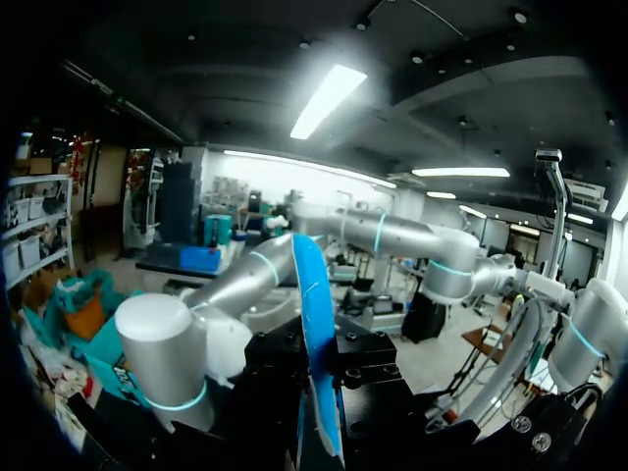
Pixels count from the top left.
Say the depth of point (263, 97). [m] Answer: Approximately 3.20 metres
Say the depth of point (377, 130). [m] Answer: Approximately 4.05 metres
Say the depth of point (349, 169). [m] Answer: Approximately 6.04 metres
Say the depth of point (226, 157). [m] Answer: Approximately 5.32 metres
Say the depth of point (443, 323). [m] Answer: Approximately 2.09 metres
